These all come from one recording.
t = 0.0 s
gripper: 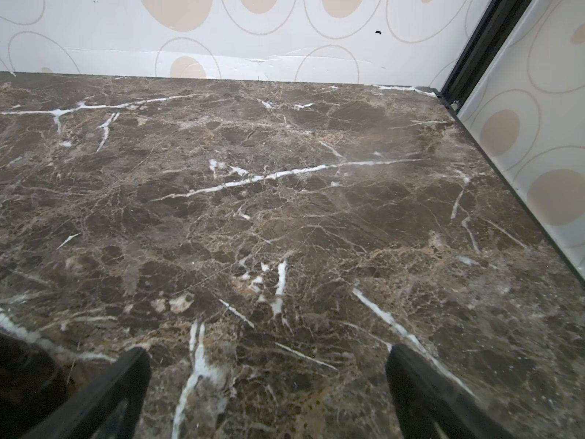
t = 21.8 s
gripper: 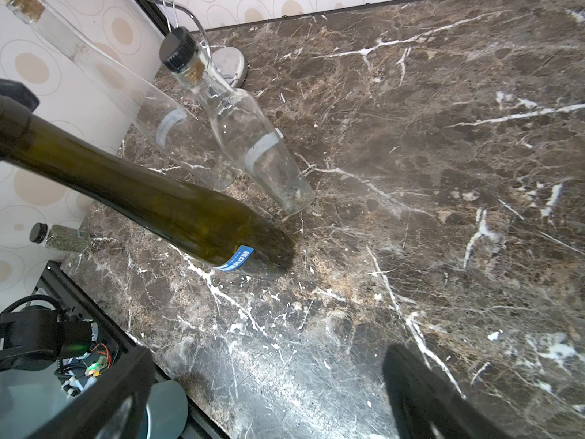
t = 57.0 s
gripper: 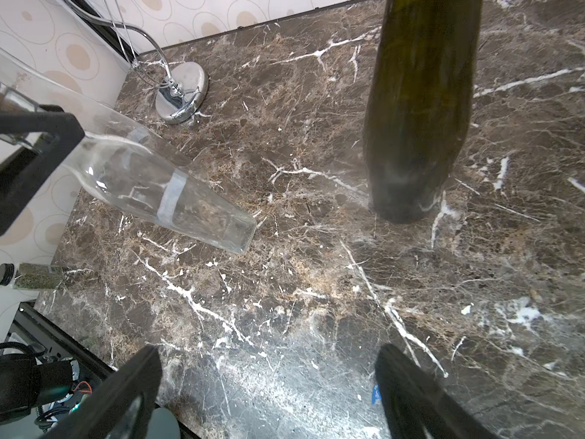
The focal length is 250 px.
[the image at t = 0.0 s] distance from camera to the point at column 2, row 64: 0.338 meters.
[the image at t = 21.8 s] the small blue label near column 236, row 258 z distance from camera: 0.249 meters.
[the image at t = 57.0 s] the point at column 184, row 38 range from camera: 0.640 meters.
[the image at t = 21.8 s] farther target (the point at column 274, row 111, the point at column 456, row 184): The point at column 274, row 111.
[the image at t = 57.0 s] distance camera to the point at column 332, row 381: 0.306 meters.
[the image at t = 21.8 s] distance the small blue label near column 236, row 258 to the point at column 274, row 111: 0.331 meters.
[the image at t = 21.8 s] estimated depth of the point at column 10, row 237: 0.534 meters.
